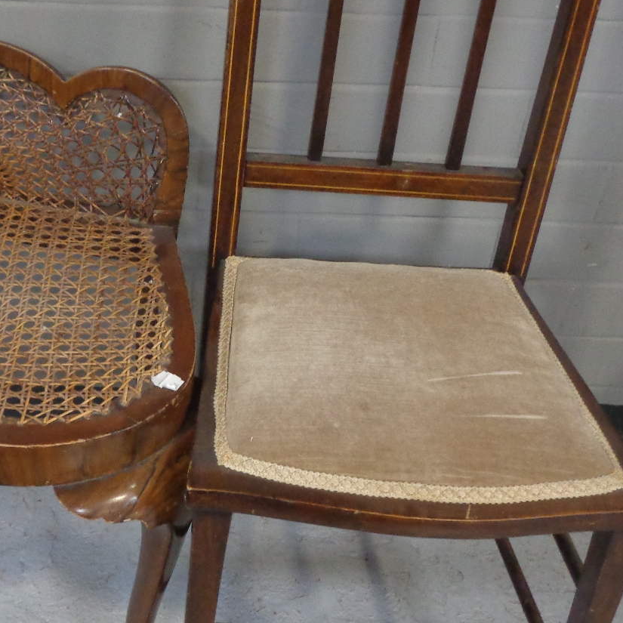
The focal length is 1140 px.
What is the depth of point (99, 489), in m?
0.93
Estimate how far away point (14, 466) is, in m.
0.89
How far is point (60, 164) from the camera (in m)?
1.18
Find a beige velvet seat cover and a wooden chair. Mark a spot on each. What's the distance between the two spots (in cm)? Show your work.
Beige velvet seat cover: pixel (398, 386), depth ~ 95.8 cm
Wooden chair: pixel (410, 333), depth ~ 101.9 cm
Difference across the image ~ 4.9 cm
Depth difference = 101.9 - 95.8 = 6.1 cm
Distance = sqrt(difference across the image**2 + depth difference**2) = sqrt(4.9**2 + 6.1**2) = 7.8 cm
